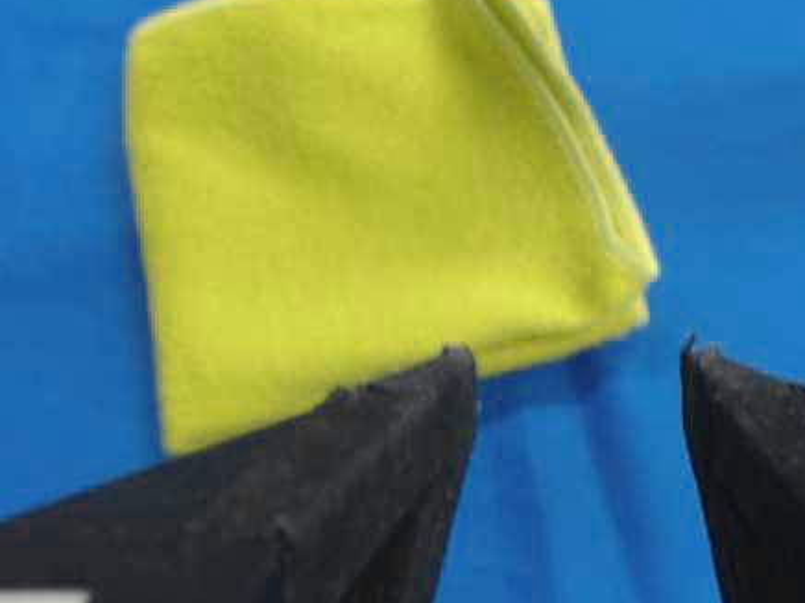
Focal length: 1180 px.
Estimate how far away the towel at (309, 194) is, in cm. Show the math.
True size: about 14.3 cm
Edges: (141, 237), (596, 123)
Size in the image = sqrt((596 - 141)^2 + (237 - 123)^2) = 469 px
Distance = focal length * true size / size in the image = 1180 * 14.3 / 469 = 36.0 cm
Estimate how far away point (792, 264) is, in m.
0.366
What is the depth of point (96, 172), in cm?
38.8
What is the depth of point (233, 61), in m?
0.364
